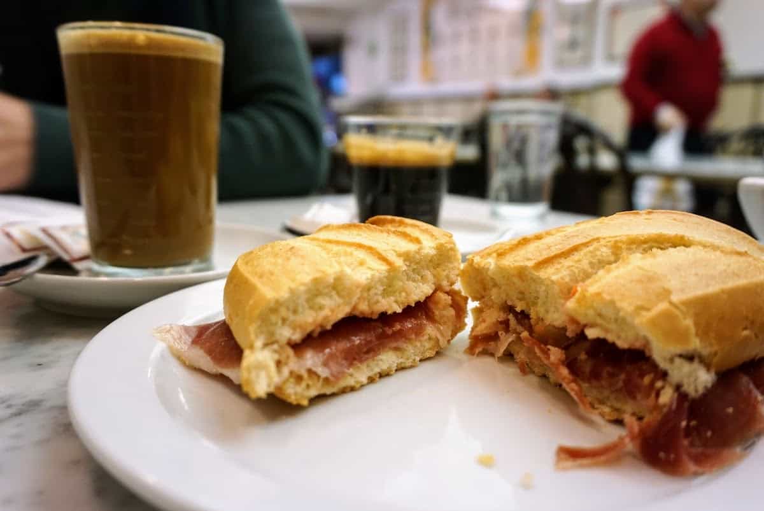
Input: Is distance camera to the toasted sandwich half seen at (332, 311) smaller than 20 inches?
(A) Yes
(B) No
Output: A
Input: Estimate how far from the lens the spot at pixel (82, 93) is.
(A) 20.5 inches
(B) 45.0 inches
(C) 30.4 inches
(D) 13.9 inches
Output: D
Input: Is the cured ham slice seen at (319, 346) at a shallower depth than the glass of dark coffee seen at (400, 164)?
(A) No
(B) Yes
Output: B
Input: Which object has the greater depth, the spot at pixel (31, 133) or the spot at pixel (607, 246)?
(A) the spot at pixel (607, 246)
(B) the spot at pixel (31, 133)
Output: B
